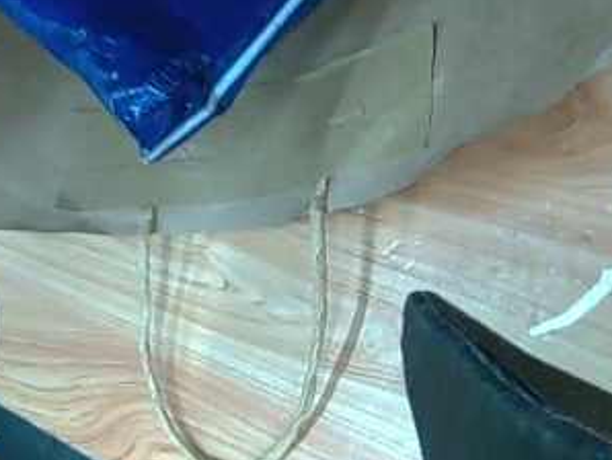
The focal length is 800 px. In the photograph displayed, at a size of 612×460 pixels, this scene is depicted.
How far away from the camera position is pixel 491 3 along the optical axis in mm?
222

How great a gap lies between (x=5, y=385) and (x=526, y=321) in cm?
21.3

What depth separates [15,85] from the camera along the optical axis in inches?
12.29

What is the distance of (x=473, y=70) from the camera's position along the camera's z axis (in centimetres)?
22.0

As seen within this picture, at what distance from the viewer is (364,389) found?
254 mm

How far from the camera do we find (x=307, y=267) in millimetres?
269

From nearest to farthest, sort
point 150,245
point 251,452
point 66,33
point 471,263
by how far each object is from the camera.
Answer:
1. point 66,33
2. point 471,263
3. point 251,452
4. point 150,245

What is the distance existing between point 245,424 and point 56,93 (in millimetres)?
147

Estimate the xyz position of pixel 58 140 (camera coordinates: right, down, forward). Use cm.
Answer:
(-9.6, -3.5, 30.1)

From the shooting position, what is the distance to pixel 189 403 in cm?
28.3

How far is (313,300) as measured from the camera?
10.45 inches

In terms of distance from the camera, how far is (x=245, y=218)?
26.9cm

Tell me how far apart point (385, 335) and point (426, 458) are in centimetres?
11.4

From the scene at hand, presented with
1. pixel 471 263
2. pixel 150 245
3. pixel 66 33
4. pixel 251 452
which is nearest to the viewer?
pixel 66 33

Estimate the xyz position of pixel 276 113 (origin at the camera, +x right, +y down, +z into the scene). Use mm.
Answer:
(-10, -39, 270)

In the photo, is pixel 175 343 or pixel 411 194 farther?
pixel 175 343

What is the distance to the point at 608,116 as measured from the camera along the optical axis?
0.759ft

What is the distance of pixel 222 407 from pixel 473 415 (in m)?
0.17

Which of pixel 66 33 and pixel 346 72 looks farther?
pixel 346 72

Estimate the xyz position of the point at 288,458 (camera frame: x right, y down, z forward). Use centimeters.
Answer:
(-0.6, 7.4, 26.2)

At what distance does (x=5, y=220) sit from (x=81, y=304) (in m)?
0.04

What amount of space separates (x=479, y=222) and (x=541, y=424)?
0.16 m
